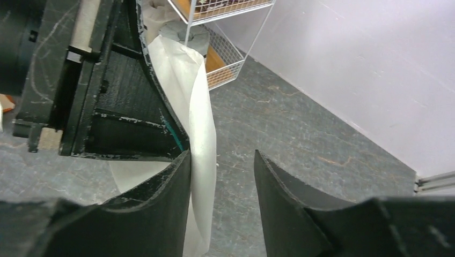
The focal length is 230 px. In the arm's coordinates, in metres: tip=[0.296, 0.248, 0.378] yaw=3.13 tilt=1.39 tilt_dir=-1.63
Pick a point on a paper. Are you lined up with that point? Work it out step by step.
Paper: pixel (177, 61)
Going straight down, the gripper lands at: (180, 222)
Offset right in the image: about -0.035 m
Offset up in the image: about 0.057 m
Image right, in the arm's axes = (cos(yaw), sin(yaw)) = (cos(3.13), sin(3.13)) = (-1.000, 0.012)
Image up, in the arm's axes = (-sin(yaw), cos(yaw)) = (-0.012, -1.000)
Move = offset right * image right + offset up * image up = -0.035 * (-1.000, 0.012) + 0.057 * (-0.012, -1.000) = (0.034, -0.057) m
Target = tip + move = (0.296, 0.248) + (0.034, -0.057) = (0.330, 0.191) m
Length of the move = sqrt(0.034^2 + (-0.057)^2) = 0.066 m
Lined up (within 0.02 m)? 0.066 >= 0.02, so no
